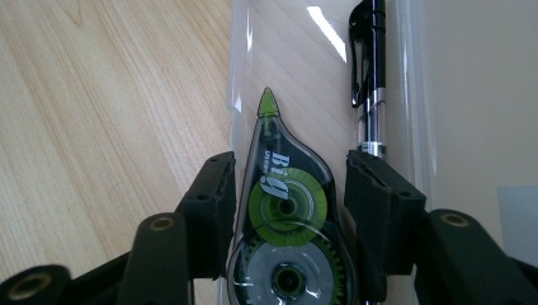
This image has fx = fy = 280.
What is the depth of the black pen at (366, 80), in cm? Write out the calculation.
Real span ≈ 1.4 cm
Edge pixels: (352, 80), (385, 80)
Apparent span = 385 - 352 = 33 px
Depth = focal length × real span / apparent span = 280 × 1.4 / 33 = 11.9 cm
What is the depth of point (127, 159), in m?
0.137
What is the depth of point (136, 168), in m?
0.135
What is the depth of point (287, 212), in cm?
8.7
